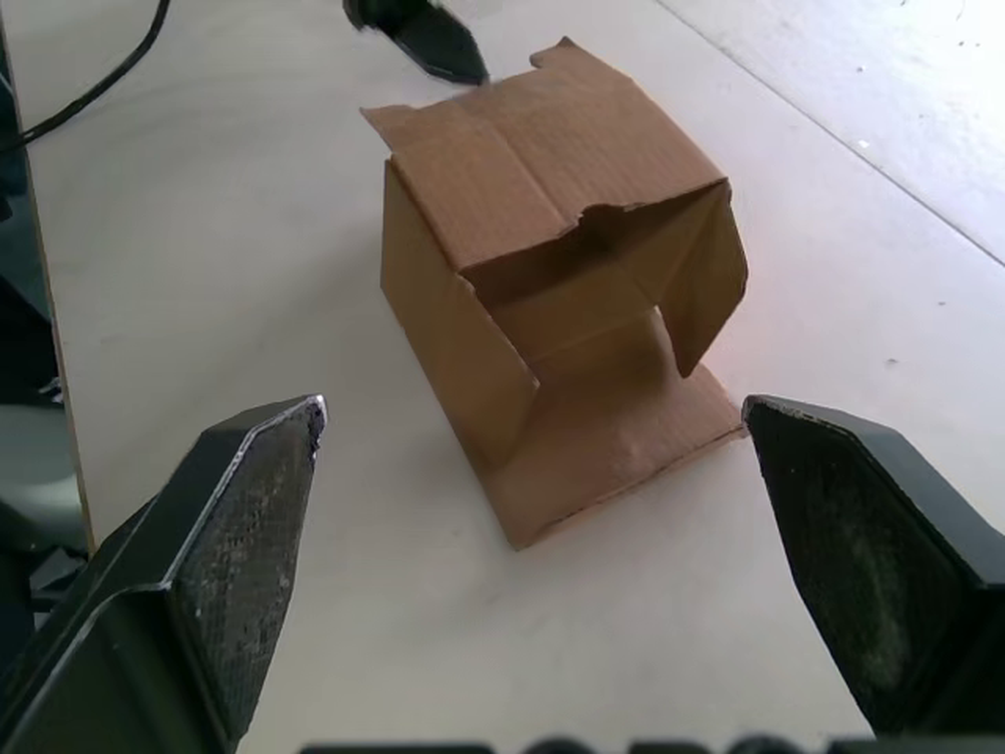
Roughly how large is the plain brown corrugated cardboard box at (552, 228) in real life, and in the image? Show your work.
Actual size: about 14.7 cm
Opposite edges: (482, 88), (670, 465)
Size in pixels = sqrt((670 - 482)^2 + (465 - 88)^2) = 421 px
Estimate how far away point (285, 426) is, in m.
0.083
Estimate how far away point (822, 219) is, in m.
0.283
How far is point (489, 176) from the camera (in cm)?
19.4
